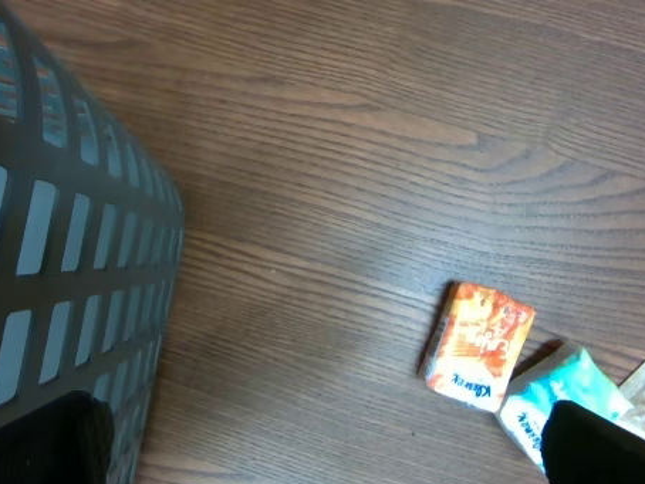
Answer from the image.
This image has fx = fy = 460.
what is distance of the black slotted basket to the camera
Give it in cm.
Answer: About 12.1 cm
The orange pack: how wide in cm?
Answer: About 5.4 cm
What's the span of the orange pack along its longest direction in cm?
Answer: About 7.6 cm
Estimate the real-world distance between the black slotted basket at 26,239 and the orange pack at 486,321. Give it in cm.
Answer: About 26.7 cm
